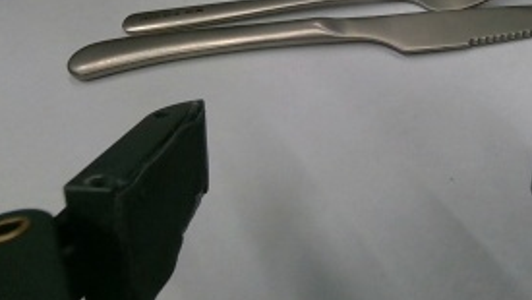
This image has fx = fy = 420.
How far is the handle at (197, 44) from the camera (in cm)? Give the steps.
True size ≈ 11.5 cm
Opposite edges: (68, 64), (341, 23)
Size in pixels = √((341 − 68)² + (64 − 23)²) = 276 px
Distance from the camera = focal length × true size ÷ size in pixels = 420 × 11.5 ÷ 276 = 17.5 cm
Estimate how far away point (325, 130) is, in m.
0.146
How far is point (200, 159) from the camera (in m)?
0.091
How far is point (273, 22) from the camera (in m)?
0.176
